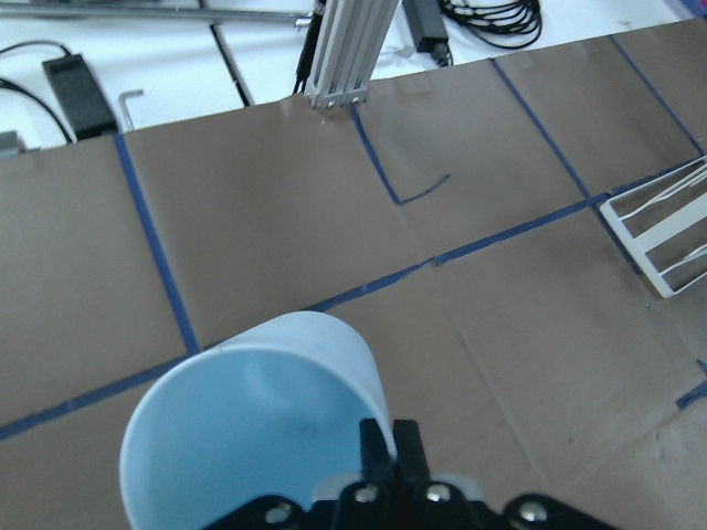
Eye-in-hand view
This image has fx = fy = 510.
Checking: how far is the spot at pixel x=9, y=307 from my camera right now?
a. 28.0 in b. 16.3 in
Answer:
b.
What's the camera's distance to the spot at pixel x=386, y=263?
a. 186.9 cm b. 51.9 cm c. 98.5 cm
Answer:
b.
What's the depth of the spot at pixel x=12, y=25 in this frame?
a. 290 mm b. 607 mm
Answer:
b.
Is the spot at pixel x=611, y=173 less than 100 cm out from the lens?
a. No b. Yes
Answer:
b.
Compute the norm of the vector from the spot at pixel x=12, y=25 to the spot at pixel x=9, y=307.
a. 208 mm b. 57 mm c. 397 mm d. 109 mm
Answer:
c.
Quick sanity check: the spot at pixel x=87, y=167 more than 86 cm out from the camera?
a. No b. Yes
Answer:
a.
